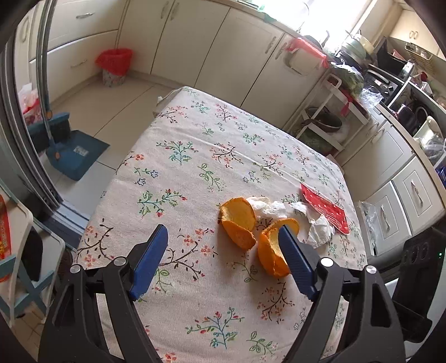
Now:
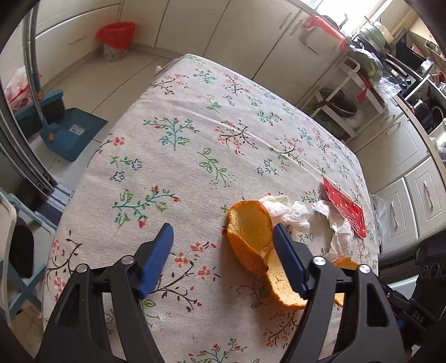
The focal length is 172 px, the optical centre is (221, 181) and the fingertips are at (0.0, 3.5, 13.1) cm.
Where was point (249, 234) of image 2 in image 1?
[237, 220]
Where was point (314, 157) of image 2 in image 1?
[293, 168]
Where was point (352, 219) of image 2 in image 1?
[332, 217]
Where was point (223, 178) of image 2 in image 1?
[217, 185]
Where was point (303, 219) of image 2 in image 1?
[281, 212]
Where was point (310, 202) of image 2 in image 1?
[289, 203]
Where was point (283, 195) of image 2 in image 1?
[264, 197]
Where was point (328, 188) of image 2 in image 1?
[306, 192]
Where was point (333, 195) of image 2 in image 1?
[311, 197]
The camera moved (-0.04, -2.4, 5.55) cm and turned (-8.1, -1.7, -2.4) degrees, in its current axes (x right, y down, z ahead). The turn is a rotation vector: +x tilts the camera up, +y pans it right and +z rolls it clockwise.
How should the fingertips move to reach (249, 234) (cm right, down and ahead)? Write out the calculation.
Match in image 1: (237, 220)
Lens distortion: small
Without the rotation = (237, 220) rotated by (8.1, 1.7, 2.4) degrees = (241, 196)
Disparity in y = 196 − 234 = -38 px
Pixels from centre = 196 − 181 = 15 px
Depth = (focal length × move down − pixels from centre × move ahead) / disparity = (172 × (-2.4) − 15 × 5.55) / (-38) = (-412.8 − 83.25) / (-38) = -496.05 / (-38) = 13.1 cm
Right of the camera ≈ 2.2 cm
Down from the camera ≈ 4.2 cm
From the fingertips = (right, down, depth) − fingertips = (2.2, 4.2, 13.1) − (0.0, 3.5, 13.1) = (2.2, 0.7, 0.0) cm
Between the fingers? maybe
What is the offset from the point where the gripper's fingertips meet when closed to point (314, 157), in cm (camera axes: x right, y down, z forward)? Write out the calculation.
Match in image 1: (293, 168)
Lens distortion: too large to triangulate
Depth by eye ≈ 25.7 cm
Right of the camera ≈ 15.6 cm
Down from the camera ≈ -4.0 cm
From the fingertips = (right, down, depth) − fingertips = (15.6, -4.0, 25.7) − (0.0, 3.5, 13.1) = (15.6, -7.5, 12.6) cm
Between the fingers? no
